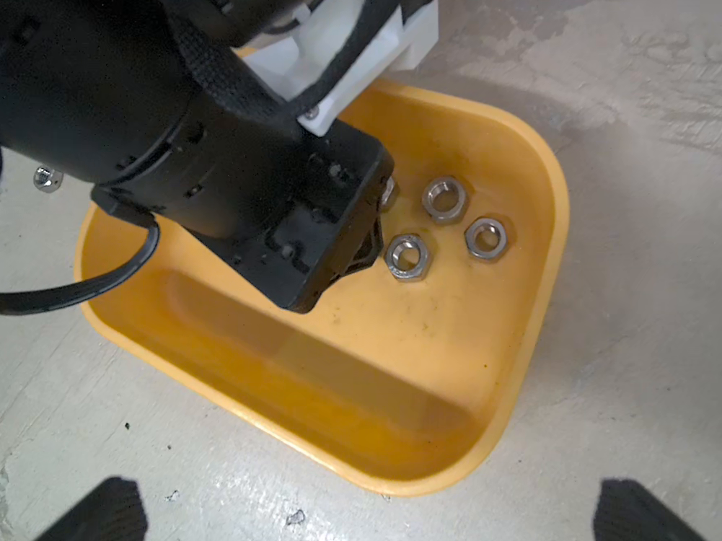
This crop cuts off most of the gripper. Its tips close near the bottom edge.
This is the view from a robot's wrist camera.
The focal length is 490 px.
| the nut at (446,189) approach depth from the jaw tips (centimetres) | 20.4 |
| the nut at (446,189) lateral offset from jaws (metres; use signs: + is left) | -0.043 |
